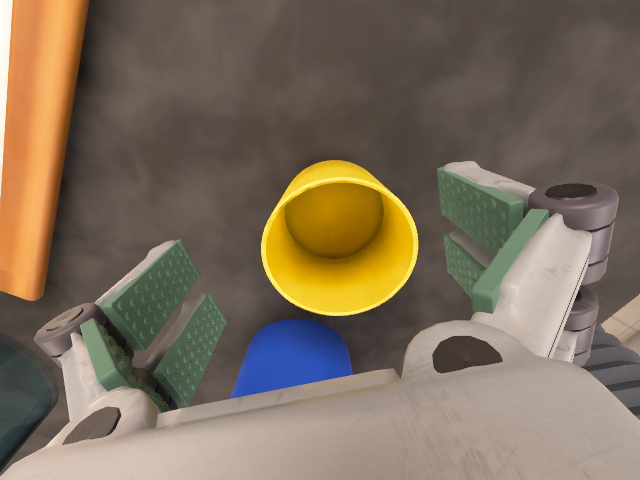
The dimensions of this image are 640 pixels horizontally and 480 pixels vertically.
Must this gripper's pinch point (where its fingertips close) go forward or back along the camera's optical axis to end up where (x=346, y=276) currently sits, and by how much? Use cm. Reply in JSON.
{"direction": "forward", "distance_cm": 9.2}

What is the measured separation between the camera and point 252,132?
208 mm

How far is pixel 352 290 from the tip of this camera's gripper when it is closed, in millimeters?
85

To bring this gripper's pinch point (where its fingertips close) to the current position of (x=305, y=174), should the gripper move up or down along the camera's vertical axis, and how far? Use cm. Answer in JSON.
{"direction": "up", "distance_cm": 5.1}

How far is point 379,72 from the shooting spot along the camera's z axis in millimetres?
192

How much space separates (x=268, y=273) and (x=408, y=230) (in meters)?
0.089

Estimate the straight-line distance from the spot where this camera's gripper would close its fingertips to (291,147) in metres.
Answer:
0.116

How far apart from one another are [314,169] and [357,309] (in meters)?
0.099

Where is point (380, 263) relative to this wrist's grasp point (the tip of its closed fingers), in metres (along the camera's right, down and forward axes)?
(0.046, 0.011, 0.080)

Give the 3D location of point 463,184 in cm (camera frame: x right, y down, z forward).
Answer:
(4.7, -1.8, 9.2)

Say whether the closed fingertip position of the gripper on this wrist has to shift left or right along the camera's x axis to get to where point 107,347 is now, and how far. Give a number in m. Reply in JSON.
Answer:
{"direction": "left", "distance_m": 0.048}

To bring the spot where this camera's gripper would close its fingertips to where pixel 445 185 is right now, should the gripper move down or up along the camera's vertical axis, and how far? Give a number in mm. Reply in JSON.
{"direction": "up", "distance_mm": 28}

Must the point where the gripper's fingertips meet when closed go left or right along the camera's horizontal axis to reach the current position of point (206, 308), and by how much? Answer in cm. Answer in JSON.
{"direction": "left", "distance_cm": 5.2}

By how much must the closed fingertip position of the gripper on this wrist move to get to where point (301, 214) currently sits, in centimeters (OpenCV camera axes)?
(-1.4, -2.8, 9.8)

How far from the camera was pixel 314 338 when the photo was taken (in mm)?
263

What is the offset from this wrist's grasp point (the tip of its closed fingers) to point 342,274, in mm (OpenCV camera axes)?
(19, 21, 95)

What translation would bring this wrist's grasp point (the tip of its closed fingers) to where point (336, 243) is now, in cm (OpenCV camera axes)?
(1.5, -0.4, 11.0)

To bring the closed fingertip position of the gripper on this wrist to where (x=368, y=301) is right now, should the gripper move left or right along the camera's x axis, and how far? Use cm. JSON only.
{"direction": "right", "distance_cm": 3.4}

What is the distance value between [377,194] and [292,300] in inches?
4.14

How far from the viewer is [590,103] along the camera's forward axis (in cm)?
20.1
